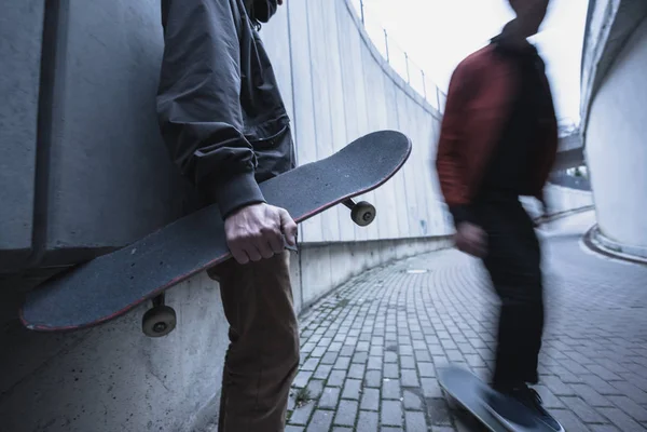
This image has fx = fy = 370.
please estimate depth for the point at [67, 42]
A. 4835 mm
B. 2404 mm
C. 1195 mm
C
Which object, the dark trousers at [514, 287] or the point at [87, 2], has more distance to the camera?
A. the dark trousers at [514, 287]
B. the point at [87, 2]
A
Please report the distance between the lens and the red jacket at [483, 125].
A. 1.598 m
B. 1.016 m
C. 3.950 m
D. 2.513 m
A
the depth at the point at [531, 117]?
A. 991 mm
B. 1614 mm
B
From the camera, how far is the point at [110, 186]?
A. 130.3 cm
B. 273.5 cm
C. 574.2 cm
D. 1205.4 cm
A
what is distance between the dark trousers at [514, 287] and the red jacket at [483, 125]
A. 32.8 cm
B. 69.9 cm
B
